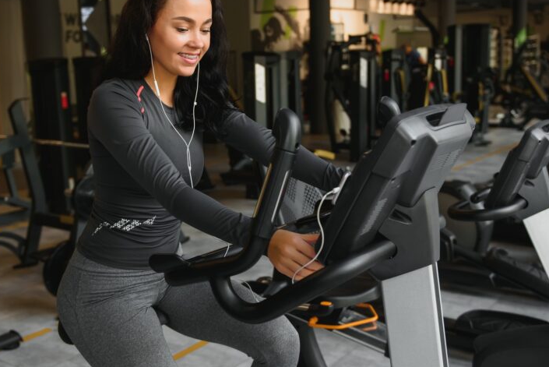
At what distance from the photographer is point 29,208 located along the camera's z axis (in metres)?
5.58

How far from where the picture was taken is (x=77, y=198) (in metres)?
3.61

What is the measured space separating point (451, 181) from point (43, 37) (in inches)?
186

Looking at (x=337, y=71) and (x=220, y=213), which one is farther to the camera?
(x=337, y=71)

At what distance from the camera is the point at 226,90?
1.80 meters

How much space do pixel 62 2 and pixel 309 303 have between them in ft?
28.8

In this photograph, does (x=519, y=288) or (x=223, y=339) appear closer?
(x=223, y=339)

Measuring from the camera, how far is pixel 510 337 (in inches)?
81.4

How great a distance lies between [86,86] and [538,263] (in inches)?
165

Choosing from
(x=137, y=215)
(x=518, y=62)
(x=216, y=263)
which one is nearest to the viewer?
(x=216, y=263)

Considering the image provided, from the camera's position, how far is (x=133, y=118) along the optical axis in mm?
1449

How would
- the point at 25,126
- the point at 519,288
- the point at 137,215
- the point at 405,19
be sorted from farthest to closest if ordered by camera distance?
the point at 405,19 → the point at 25,126 → the point at 519,288 → the point at 137,215

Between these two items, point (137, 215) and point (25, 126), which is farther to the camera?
point (25, 126)

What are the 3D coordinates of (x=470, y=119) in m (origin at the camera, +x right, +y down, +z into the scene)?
(0.37, -0.12, 1.20)

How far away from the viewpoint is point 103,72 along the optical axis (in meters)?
1.67

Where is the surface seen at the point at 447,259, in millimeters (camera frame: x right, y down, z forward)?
(994, 439, 3716)

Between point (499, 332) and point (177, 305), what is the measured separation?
112 cm

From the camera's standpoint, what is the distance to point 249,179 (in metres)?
6.65

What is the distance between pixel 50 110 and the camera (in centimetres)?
526

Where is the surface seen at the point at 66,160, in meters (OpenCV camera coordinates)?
(-1.70, -0.19, 5.42)

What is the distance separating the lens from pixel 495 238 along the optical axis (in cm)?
505

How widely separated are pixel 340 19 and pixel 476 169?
21.3ft

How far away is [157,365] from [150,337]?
7 cm
